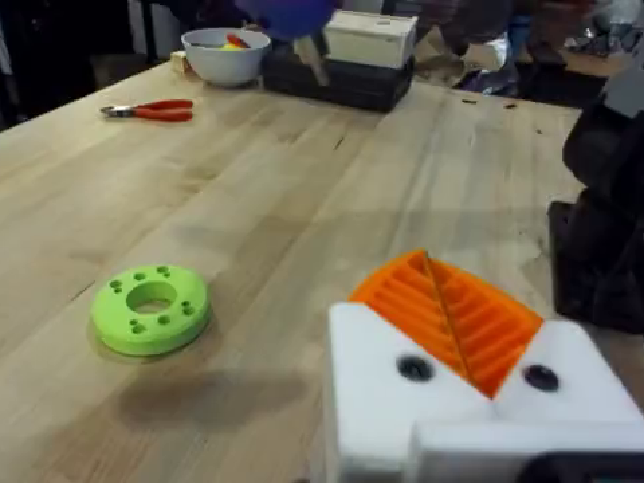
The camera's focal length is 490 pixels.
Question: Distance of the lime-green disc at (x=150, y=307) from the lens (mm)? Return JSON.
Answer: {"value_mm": 391}

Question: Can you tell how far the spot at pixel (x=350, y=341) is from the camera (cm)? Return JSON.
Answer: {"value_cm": 11.9}

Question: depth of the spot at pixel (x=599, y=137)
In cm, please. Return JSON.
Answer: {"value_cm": 41.1}

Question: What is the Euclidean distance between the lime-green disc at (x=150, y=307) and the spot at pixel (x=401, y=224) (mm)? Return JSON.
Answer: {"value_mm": 275}

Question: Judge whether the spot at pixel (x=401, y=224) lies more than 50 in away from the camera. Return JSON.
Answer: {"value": false}

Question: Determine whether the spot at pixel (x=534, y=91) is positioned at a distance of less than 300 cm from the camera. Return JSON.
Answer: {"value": true}

